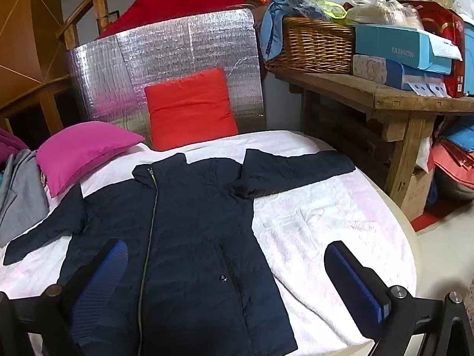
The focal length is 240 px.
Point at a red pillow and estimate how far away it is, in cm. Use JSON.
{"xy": [191, 108], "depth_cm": 106.9}
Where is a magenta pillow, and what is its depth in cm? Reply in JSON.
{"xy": [79, 148], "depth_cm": 72.0}
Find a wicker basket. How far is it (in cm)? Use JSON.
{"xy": [315, 46], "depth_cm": 73.1}
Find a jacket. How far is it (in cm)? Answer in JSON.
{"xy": [195, 305], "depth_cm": 34.1}
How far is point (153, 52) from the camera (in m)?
1.054
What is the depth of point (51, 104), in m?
0.903
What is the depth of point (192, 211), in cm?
56.6
